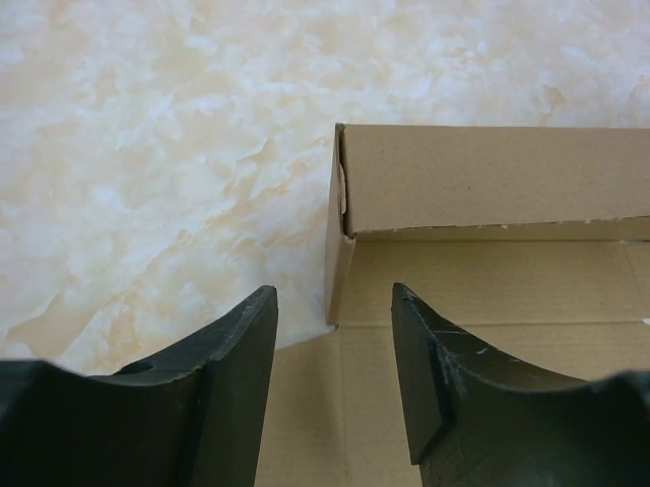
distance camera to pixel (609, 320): 21.8 centimetres.
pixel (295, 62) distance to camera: 28.3 centimetres.
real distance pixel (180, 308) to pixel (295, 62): 18.9 centimetres.
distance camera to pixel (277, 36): 29.2 centimetres.
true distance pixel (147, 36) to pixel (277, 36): 9.4 centimetres.
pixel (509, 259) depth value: 23.0 centimetres.
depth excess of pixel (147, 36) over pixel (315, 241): 5.8 centimetres.
